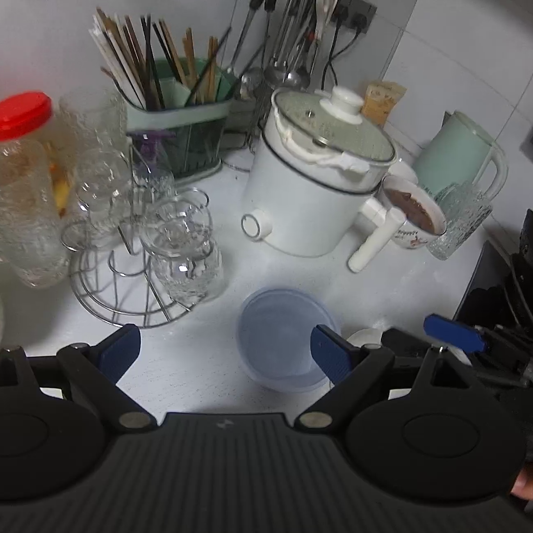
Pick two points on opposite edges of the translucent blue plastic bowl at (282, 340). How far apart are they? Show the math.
True size ≈ 11.3 cm
Edges: (273, 390), (294, 288)
Size in the image = √((294 - 273)² + (390 - 288)²) = 104 px
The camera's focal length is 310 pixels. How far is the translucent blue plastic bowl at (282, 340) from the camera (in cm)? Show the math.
Distance = focal length × true size / size in the image = 310 × 11.3 / 104 = 33.7 cm
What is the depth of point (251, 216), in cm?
38.7
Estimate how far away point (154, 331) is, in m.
0.32
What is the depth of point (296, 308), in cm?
34.4
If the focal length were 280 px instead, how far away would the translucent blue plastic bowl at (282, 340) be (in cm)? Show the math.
Distance = focal length × true size / size in the image = 280 × 11.3 / 104 = 30.4 cm
